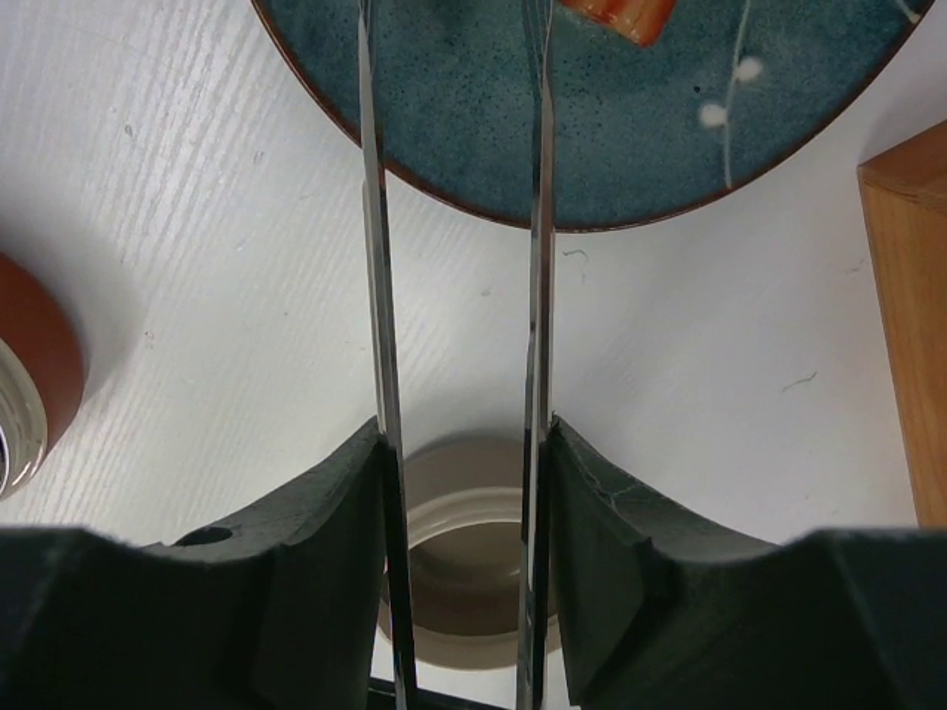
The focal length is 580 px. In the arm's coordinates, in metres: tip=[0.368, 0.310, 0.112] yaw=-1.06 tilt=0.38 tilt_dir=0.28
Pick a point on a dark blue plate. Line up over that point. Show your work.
Dark blue plate: at (444, 119)
Going straight down, the gripper lands at: (446, 279)
Offset right in the image ~ 0.000 m
Offset up in the image ~ 0.063 m
Image right, in the arm's axes = (cos(yaw), sin(yaw)) = (cos(-1.06), sin(-1.06)) = (0.489, -0.872)
Image up, in the arm's axes = (-sin(yaw), cos(yaw)) = (0.872, 0.489)
Move = offset right * image right + offset up * image up = 0.000 * (0.489, -0.872) + 0.063 * (0.872, 0.489) = (0.055, 0.031) m
Target = tip + move = (0.368, 0.310) + (0.055, 0.031) = (0.423, 0.341) m
Distance to move = sqrt(0.055**2 + 0.031**2) = 0.063 m
Lined up to begin with (within 0.02 m)? 0.063 >= 0.02, so no
